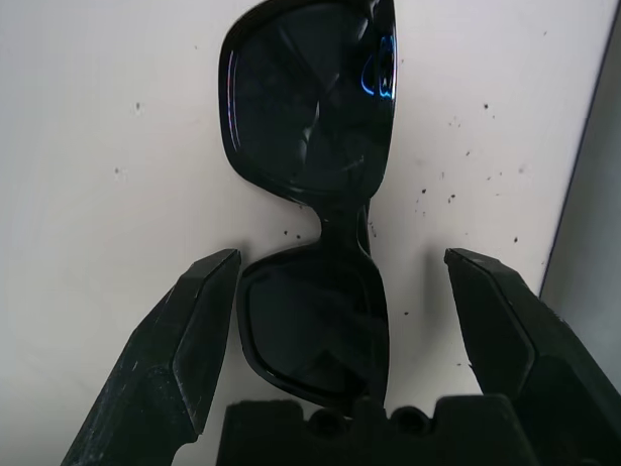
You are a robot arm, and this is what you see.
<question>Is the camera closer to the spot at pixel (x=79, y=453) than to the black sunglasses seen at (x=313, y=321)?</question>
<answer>Yes</answer>
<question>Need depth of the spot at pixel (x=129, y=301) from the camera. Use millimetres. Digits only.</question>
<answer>138</answer>
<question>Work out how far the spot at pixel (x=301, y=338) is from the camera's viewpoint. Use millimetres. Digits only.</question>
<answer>139</answer>
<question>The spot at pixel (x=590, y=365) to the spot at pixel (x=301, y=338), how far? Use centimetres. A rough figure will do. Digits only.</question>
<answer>8</answer>
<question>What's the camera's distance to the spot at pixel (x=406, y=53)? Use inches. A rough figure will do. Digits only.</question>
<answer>5</answer>
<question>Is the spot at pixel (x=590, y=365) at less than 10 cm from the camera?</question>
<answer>Yes</answer>
